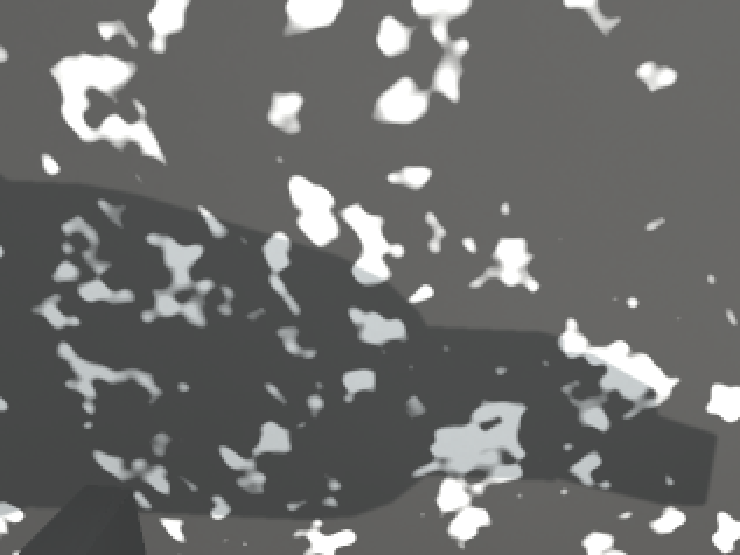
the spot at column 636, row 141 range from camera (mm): 107
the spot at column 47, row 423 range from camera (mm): 141
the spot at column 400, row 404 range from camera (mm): 129
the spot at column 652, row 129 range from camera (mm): 106
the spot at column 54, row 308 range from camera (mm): 133
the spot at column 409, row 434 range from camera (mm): 130
